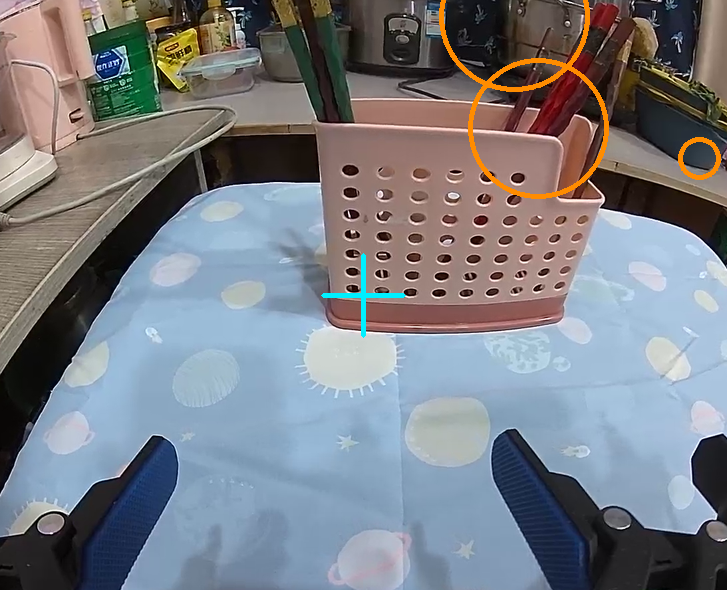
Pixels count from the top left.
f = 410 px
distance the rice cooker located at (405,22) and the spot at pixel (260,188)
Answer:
I'd say 50.0 centimeters.
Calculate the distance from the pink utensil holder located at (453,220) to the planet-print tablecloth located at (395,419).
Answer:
It comes to 12.2 centimeters.
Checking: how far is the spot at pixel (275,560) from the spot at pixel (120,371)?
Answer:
Just about 17.4 centimeters.
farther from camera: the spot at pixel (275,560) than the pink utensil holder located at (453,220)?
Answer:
no
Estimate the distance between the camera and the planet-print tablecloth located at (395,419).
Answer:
I'd say 23.4 centimeters.
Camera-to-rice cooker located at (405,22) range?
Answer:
I'd estimate 66.2 centimeters.
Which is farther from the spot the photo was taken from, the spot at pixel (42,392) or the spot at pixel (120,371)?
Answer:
The spot at pixel (42,392), by depth.
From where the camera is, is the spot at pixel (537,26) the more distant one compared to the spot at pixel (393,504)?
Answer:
yes
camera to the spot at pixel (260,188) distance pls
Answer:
45.3 centimeters or so.
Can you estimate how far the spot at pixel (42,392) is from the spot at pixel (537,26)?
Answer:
roughly 97.7 centimeters
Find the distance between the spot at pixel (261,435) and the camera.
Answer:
Somewhere near 22.3 centimeters.
